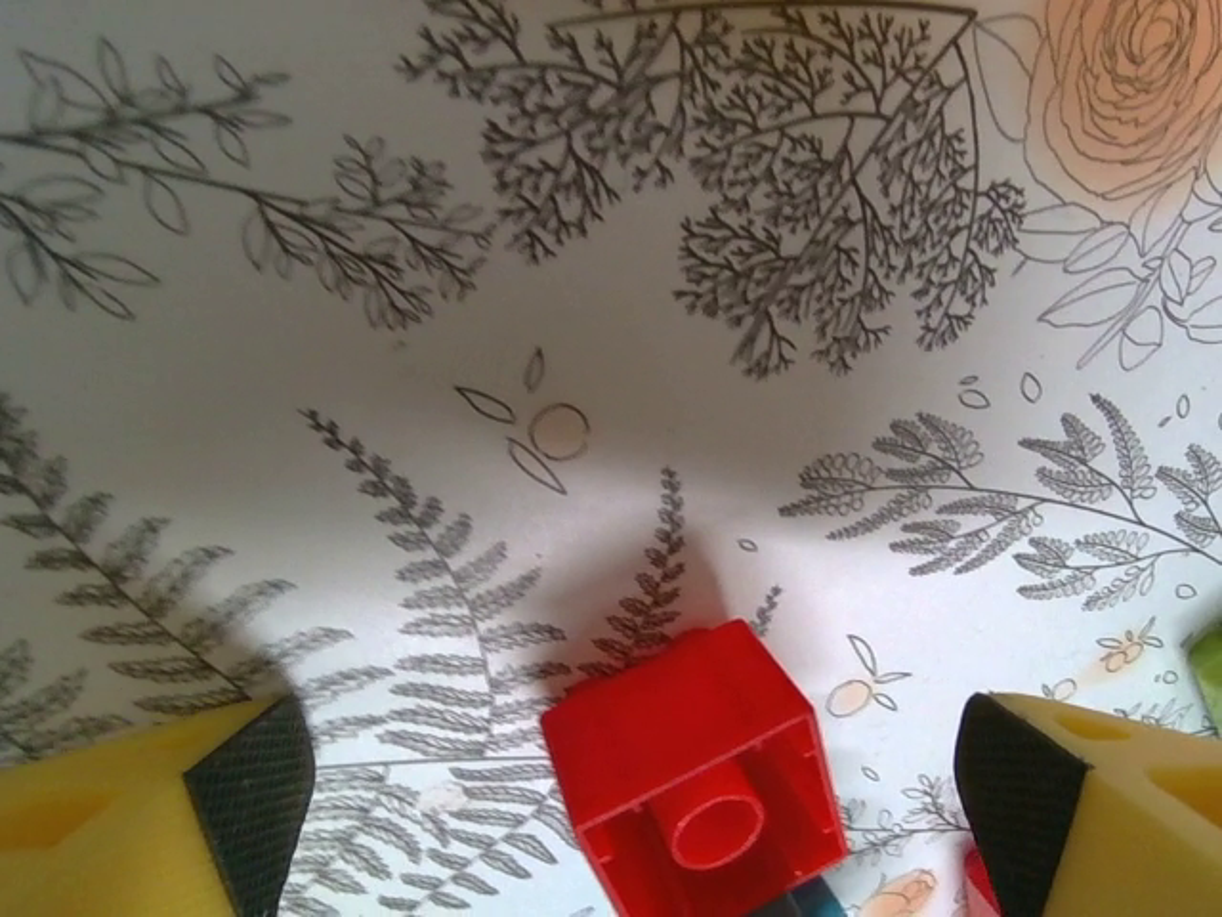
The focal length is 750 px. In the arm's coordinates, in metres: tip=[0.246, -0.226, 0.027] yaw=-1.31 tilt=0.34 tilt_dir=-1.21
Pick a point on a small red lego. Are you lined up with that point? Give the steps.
Small red lego: pixel (692, 765)
Spot straight below the gripper: (631, 731)
Offset right in the picture ≈ 0.005 m
Offset up in the picture ≈ 0.002 m
Picture right, in the arm's axes = (cos(yaw), sin(yaw)) = (cos(-1.31), sin(-1.31)) = (0.258, -0.966)
Picture up, in the arm's axes = (-sin(yaw), cos(yaw)) = (0.966, 0.258)
Move = offset right * picture right + offset up * picture up = 0.005 * (0.258, -0.966) + 0.002 * (0.966, 0.258) = (0.003, -0.004) m
New position = tip + move = (0.246, -0.226) + (0.003, -0.004) = (0.249, -0.230) m
Length of the move = sqrt(0.003^2 + (-0.004)^2) = 0.005 m
Lined up (within 0.02 m)? 0.005 < 0.02, so yes
